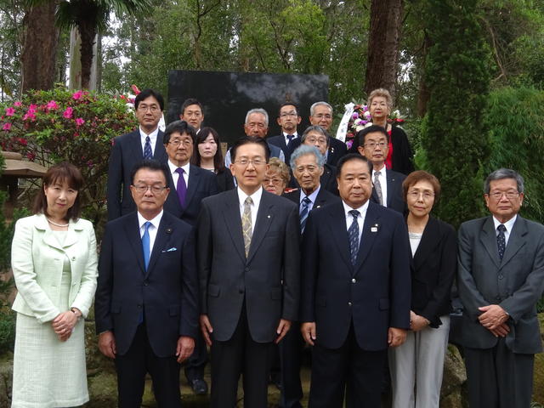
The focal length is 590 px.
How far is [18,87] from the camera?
29.3 metres

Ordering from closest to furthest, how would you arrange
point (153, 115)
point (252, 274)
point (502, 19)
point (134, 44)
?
point (252, 274) < point (153, 115) < point (502, 19) < point (134, 44)

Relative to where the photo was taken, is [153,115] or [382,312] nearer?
[382,312]

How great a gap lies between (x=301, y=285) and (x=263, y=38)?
14063 mm

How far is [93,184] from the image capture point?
274 inches

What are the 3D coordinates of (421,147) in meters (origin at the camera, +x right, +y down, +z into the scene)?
(1.71, -0.65, 6.74)

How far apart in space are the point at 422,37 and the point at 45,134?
14.0 meters

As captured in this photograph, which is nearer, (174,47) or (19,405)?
(19,405)

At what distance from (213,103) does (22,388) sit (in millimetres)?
5342

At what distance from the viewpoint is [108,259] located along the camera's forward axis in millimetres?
3570

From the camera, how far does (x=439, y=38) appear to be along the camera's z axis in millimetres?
5641

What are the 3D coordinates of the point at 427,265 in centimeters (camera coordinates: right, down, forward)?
(105, 41, 394)

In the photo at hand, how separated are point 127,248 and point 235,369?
98 centimetres

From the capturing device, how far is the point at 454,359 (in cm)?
489

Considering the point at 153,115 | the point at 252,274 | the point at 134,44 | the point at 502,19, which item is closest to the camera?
the point at 252,274

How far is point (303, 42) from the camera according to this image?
55.8ft

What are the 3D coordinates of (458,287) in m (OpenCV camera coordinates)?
(1.27, 0.57, 4.00)

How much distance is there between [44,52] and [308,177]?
950 centimetres

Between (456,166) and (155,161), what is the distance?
10.2ft

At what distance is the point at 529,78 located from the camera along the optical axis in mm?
9891

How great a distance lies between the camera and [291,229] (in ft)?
11.6

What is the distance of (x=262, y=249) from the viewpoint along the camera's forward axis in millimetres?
3480
